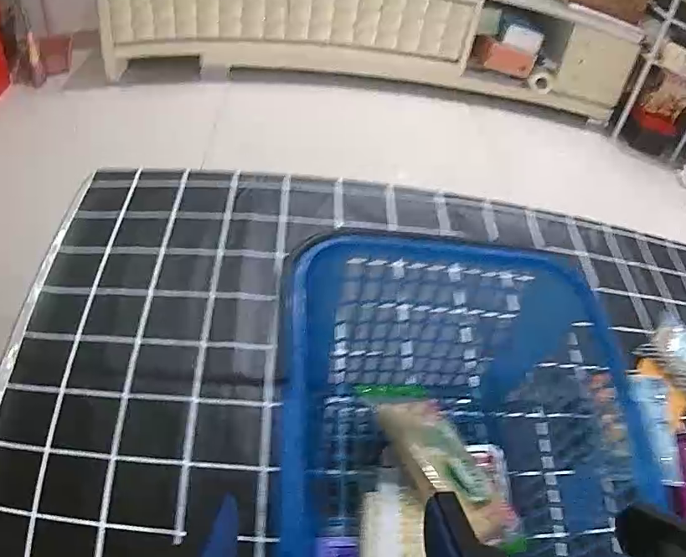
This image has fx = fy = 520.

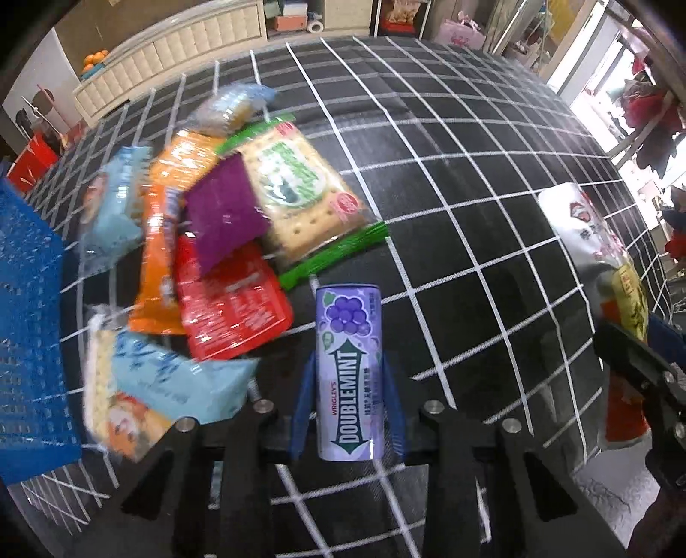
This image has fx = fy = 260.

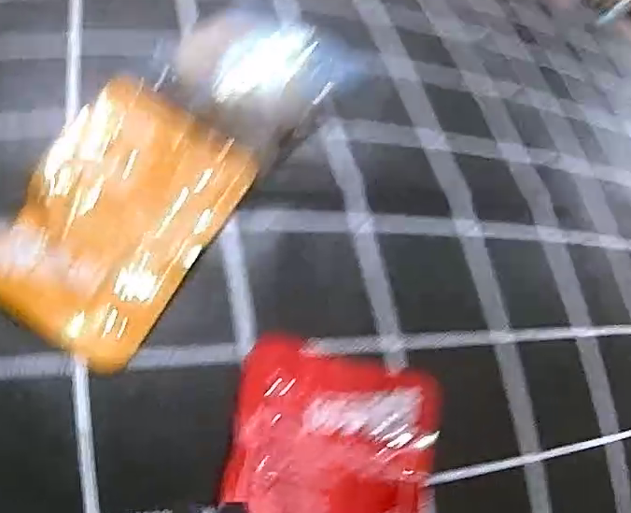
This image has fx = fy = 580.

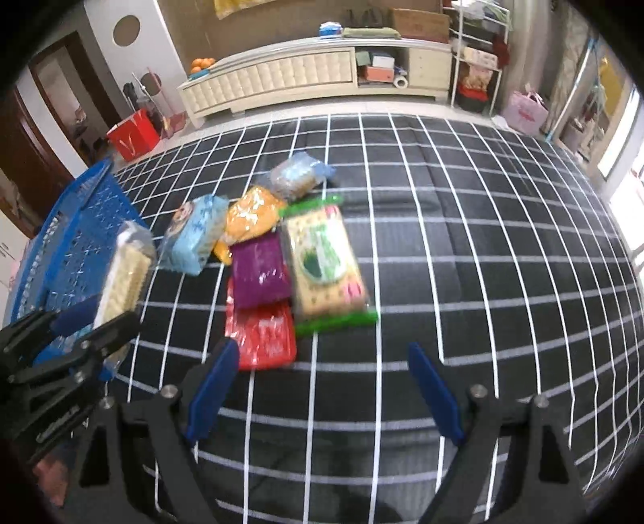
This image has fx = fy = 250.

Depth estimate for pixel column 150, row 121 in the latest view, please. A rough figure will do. 4 ft
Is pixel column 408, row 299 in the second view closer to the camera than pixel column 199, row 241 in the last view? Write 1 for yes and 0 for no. 1
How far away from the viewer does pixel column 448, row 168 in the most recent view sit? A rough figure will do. 1 ft
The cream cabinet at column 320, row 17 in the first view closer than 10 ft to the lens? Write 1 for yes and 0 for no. 1
